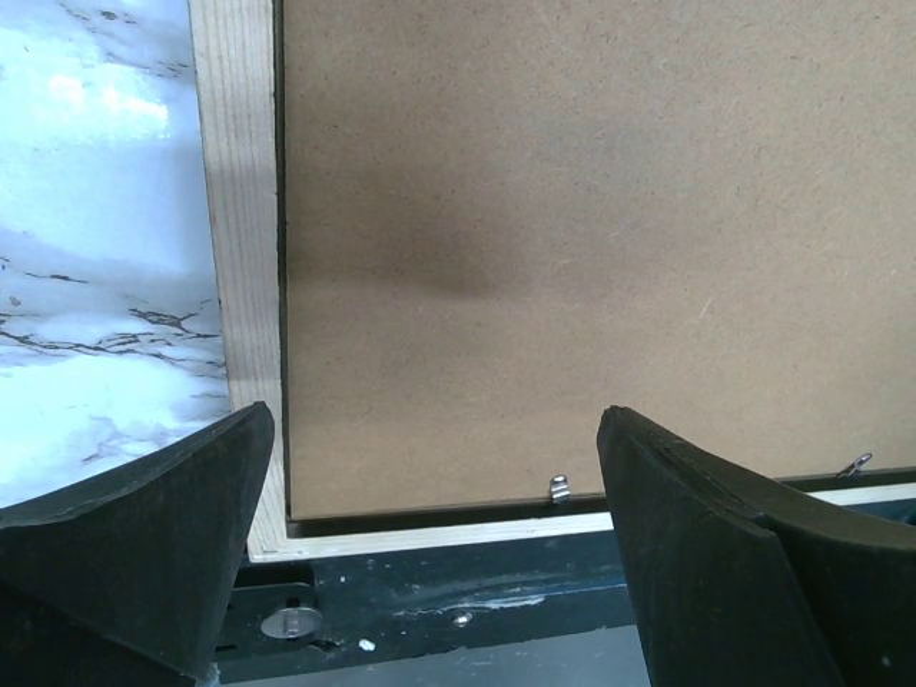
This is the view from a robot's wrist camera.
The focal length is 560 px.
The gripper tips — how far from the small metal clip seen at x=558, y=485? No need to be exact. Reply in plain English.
It measures 135 mm.
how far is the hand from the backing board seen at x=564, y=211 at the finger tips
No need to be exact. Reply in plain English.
About 77 mm straight-line.
